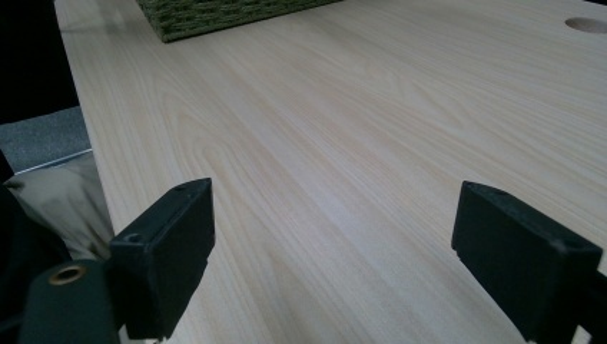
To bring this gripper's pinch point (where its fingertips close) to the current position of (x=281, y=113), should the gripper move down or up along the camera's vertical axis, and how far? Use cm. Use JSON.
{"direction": "up", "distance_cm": 5.3}

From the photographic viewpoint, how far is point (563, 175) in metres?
0.196

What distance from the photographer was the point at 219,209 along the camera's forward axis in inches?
7.32

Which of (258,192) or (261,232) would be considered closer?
(261,232)

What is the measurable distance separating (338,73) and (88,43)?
305 millimetres

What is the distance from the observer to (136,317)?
2.67 inches

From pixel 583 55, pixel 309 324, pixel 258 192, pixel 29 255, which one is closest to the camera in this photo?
pixel 309 324

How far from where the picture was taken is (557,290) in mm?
63

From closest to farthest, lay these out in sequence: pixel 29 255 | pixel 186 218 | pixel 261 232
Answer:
pixel 186 218
pixel 261 232
pixel 29 255

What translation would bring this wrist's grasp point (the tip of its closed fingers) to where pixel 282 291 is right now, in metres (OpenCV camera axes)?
(-0.019, 0.051, 0.038)

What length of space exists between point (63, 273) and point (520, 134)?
26.7 cm

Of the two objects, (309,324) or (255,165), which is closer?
(309,324)

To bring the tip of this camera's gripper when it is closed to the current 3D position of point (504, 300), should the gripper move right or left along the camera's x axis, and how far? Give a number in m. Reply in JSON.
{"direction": "right", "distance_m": 0.041}

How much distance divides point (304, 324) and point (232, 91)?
20.9cm

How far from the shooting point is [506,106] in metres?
0.249

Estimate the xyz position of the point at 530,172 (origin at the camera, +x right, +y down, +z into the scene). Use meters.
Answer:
(0.146, 0.001, 0.199)

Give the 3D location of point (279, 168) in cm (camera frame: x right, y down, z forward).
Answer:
(-1.5, -0.2, 20.9)

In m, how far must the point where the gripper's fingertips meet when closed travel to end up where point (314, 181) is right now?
0.088

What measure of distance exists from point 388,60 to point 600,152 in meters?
0.181

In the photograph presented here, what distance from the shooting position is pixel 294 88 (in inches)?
10.99

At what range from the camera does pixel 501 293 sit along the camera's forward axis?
0.256 feet

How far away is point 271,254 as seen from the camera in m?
0.165

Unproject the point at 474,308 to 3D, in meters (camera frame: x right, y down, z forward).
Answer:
(0.078, 0.063, 0.141)

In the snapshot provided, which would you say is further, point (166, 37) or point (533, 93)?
point (166, 37)

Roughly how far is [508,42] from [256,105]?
0.281 meters

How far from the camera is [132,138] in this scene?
237 millimetres

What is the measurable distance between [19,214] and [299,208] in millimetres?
282
